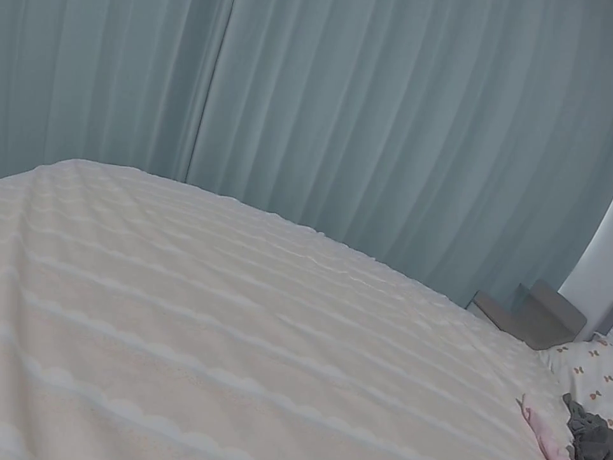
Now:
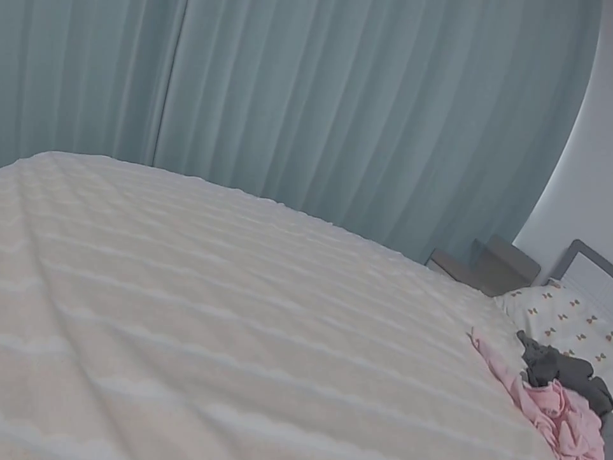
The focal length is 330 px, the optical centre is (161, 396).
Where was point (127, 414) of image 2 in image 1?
out of view
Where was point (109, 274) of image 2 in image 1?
[105, 317]
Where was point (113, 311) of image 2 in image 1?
[98, 374]
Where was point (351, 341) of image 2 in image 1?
[397, 423]
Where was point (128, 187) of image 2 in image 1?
[153, 204]
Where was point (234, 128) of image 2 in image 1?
[275, 147]
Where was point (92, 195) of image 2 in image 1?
[109, 212]
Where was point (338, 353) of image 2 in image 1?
[383, 443]
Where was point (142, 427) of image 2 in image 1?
out of view
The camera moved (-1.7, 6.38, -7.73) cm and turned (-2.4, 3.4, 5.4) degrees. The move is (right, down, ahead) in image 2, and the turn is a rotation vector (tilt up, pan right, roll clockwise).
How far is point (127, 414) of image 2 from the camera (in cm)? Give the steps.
Match in image 1: out of view, so can't triangulate
Depth by eye ≈ 23.8 cm
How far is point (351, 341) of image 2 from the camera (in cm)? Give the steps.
Match in image 1: (397, 423)
Lens distortion: too large to triangulate
Depth by eye ≈ 39.3 cm
